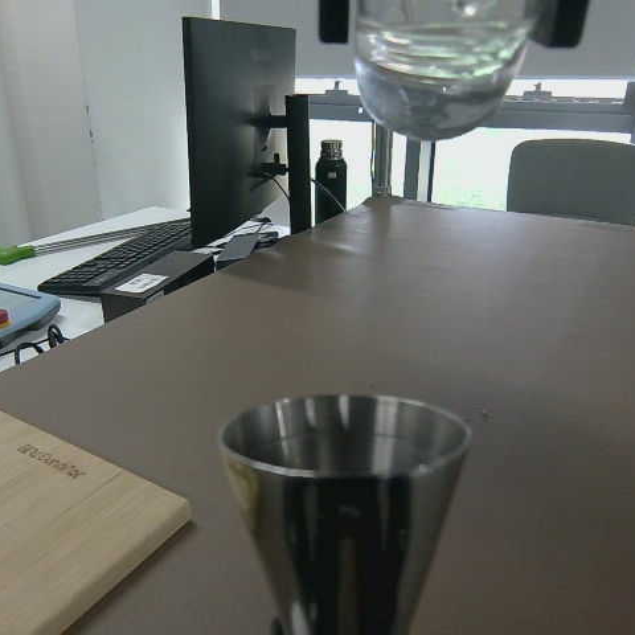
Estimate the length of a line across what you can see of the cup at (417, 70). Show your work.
True span ≈ 4.3 cm
Edges: (356, 70), (517, 70)
Span in pixels = 517 − 356 = 161 px
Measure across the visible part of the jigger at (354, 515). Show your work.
True span ≈ 3.6 cm
Edges: (244, 515), (445, 515)
Span in pixels = 445 − 244 = 201 px
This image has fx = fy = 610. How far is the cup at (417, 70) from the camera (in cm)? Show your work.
Distance from the camera = focal length × true span / span in pixels = 610 × 4.3 / 161 = 16.3 cm
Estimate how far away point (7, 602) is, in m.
0.346
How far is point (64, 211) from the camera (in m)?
2.395
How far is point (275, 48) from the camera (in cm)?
111.8
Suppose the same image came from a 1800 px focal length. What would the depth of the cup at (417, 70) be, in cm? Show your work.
Distance from the camera = focal length × true span / span in pixels = 1800 × 4.3 / 161 = 48.1 cm
